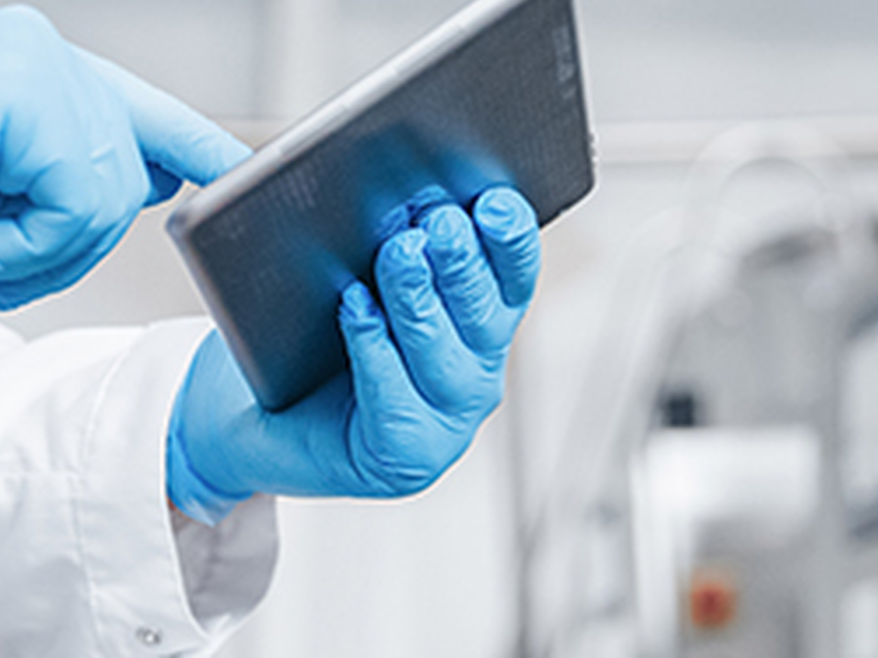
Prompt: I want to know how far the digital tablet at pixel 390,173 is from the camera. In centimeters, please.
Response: 82 cm.

